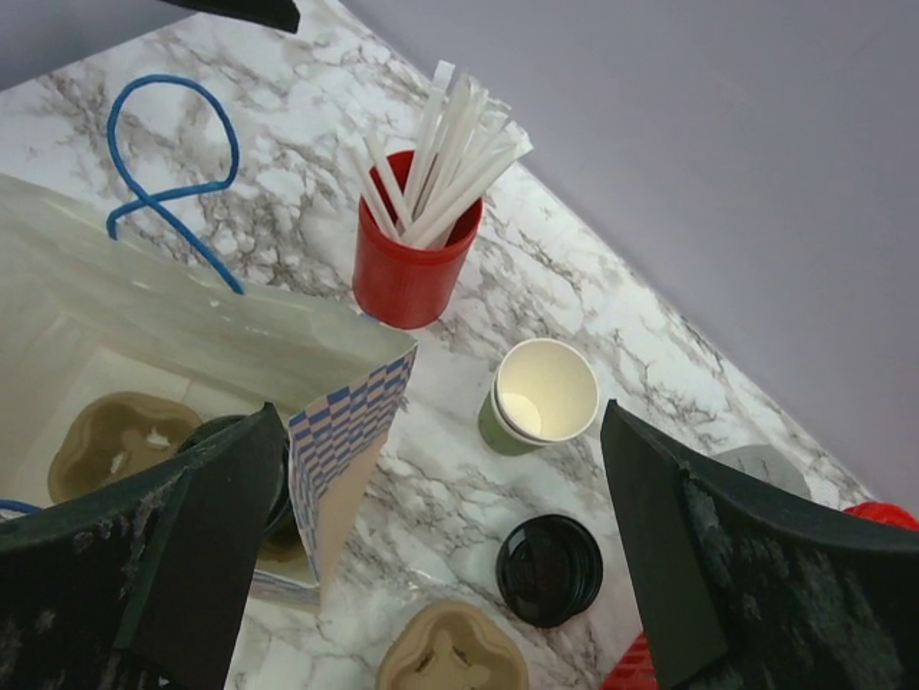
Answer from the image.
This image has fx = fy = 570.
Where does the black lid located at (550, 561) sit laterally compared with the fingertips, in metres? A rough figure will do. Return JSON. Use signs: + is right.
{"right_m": 0.09}
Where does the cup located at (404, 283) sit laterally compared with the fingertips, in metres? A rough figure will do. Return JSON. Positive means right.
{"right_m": -0.04}
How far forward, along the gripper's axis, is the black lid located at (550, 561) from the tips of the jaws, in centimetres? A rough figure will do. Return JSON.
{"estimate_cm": 10}
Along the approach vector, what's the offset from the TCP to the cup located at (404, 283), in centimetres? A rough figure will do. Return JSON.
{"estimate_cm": 29}
